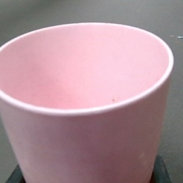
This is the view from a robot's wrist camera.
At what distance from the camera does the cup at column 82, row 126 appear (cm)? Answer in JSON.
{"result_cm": 8.3}
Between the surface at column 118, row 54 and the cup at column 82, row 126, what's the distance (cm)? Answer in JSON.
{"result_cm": 6.8}
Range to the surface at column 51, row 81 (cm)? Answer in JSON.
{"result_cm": 14.1}
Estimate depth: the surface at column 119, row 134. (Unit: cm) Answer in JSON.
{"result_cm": 8.8}
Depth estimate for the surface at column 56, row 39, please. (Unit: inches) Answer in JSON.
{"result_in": 5.4}
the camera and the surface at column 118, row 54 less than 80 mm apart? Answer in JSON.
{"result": false}
